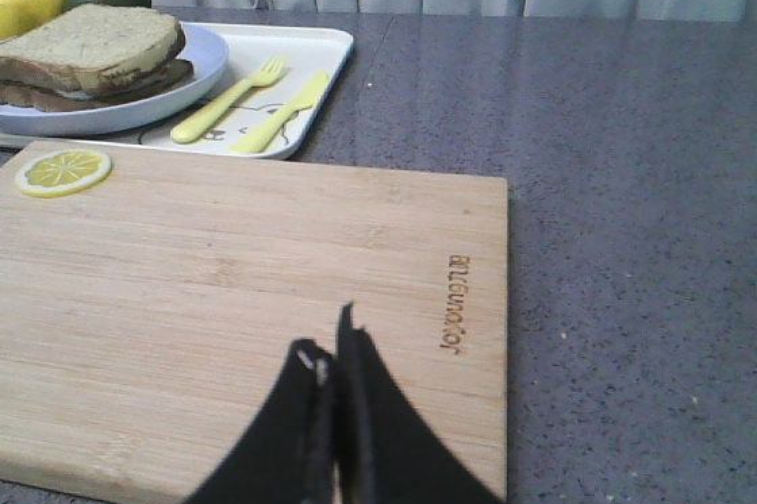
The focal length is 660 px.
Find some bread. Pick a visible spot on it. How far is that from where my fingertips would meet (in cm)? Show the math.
Where the fingertips would meet: at (337, 387), depth ≈ 11.7 cm
Bread: at (95, 50), depth ≈ 49.3 cm
Forward = object depth - fingertip depth = 49.3 - 11.7 = 37.6 cm
Right of the fingertips ≈ -16.9 cm
Down from the fingertips ≈ -14.5 cm
Straight-line distance = sqrt(forward^2 + right^2 + down^2) = sqrt(37.6^2 + (-16.9)^2 + (-14.5)^2) = 43.7 cm
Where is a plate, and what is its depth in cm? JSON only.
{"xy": [206, 50], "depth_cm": 61.4}
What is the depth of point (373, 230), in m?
0.366
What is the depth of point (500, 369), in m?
0.279
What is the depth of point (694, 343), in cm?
31.0
